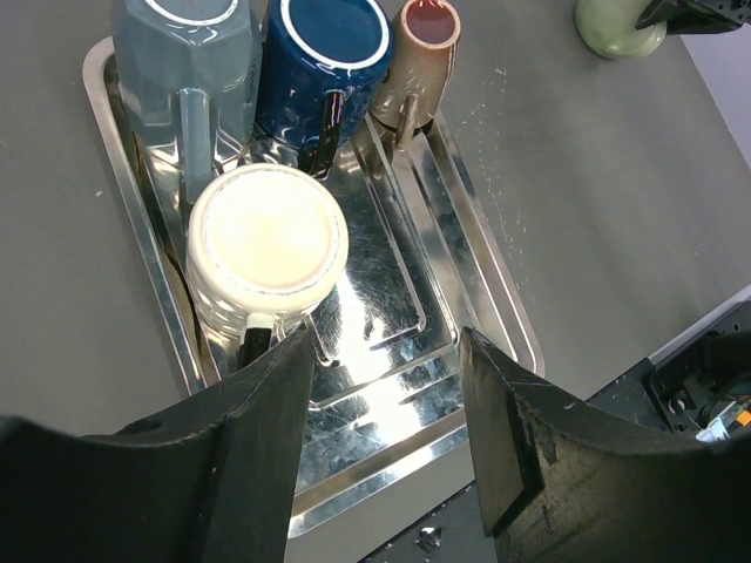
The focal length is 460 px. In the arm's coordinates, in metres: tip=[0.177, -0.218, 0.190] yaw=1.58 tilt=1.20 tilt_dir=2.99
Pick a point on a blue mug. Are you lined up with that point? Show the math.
Blue mug: at (326, 47)
Going straight down, the gripper lands at: (285, 383)
Gap right in the image ≈ -0.004 m
Gap up in the image ≈ 0.192 m
Image right, in the arm's axes = (cos(yaw), sin(yaw)) = (cos(1.58), sin(1.58)) = (-0.009, 1.000)
Image up, in the arm's axes = (-sin(yaw), cos(yaw)) = (-1.000, -0.009)
Move = gap right × image right + gap up × image up = -0.004 × (-0.009, 1.000) + 0.192 × (-1.000, -0.009) = (-0.192, -0.006) m
Goal = tip + move = (0.177, -0.218) + (-0.192, -0.006) = (-0.015, -0.224) m
Distance to move = √((-0.192)² + (-0.006)²) = 0.192 m
Lined up (within 0.02 m)? 0.192 ≥ 0.02, so no
